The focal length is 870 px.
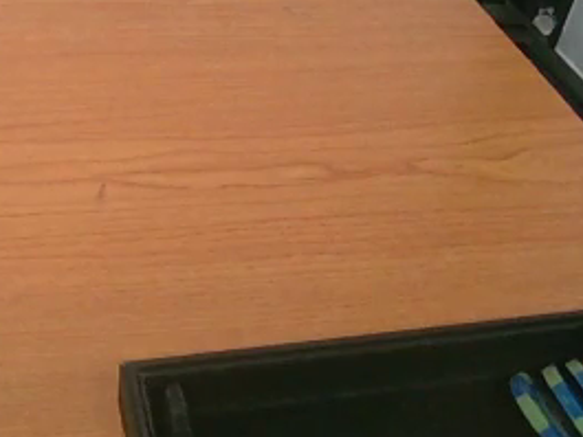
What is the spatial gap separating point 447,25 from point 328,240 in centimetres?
18.5

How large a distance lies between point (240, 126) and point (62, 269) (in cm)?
10.8

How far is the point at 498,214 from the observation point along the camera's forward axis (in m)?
0.33

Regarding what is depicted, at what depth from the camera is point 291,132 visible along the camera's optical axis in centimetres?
35.4

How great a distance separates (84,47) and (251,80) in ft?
0.26

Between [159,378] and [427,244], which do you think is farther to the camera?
[427,244]

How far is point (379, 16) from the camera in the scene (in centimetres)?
44.4

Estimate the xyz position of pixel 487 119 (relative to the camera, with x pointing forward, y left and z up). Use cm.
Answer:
(38.3, -8.1, 4.2)

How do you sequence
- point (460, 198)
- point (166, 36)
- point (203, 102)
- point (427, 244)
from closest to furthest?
1. point (427, 244)
2. point (460, 198)
3. point (203, 102)
4. point (166, 36)

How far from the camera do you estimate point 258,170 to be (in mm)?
331

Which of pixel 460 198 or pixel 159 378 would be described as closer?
pixel 159 378

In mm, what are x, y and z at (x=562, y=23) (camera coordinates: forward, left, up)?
(531, -156, 115)

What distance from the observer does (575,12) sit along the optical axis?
0.52 metres

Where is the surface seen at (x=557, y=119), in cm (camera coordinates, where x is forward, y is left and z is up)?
(39.1, -11.2, 4.3)

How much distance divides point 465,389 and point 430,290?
70 mm

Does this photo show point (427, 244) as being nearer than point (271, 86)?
Yes

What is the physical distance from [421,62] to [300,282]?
0.547ft

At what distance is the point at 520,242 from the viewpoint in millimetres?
323

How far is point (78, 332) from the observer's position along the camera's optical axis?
25.5 cm

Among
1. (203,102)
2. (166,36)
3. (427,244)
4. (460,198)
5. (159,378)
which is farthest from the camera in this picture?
(166,36)

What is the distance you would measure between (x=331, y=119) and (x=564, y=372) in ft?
0.53

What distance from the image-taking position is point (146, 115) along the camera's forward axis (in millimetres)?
348

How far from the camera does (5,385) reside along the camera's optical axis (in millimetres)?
236
